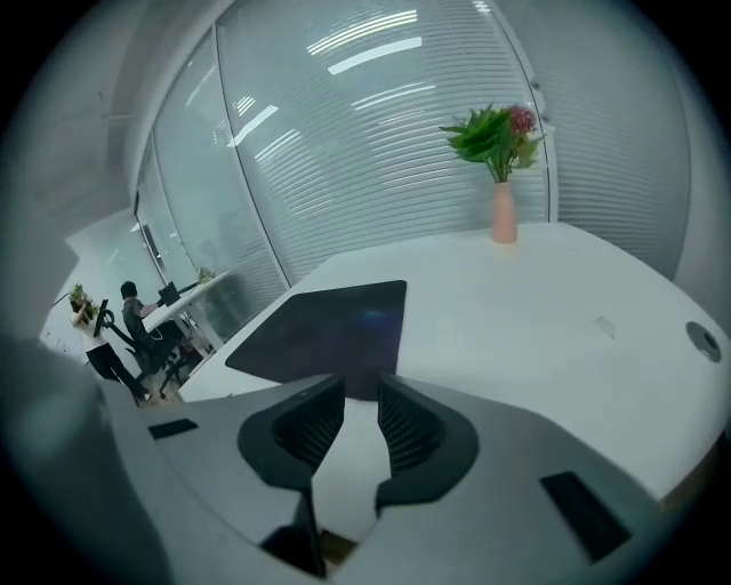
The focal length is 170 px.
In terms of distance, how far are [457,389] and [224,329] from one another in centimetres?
225.6

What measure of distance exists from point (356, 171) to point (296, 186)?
10.30 inches

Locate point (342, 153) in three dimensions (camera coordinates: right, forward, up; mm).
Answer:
(-78, 501, 460)

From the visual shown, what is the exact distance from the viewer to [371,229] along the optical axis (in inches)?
23.95

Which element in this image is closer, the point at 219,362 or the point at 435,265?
the point at 219,362

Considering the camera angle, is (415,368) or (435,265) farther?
(435,265)

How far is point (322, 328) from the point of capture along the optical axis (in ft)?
0.82

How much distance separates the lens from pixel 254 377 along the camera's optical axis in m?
0.19

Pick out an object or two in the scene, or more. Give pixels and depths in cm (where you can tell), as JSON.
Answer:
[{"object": "tabletop", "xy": [549, 320]}, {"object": "desk mat", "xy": [331, 327], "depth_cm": 24.7}]

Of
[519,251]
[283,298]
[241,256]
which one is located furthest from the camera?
[241,256]

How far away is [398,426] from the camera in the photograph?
78 millimetres

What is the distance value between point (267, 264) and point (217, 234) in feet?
1.56

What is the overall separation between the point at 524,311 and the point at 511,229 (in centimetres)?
26.1

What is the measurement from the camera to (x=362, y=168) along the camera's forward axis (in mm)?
510

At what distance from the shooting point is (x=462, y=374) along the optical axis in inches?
5.16

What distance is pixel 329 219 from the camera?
64.1cm

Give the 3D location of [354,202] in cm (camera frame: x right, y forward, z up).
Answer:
(-3.6, 57.8, 30.4)

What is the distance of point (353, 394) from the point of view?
0.474 ft
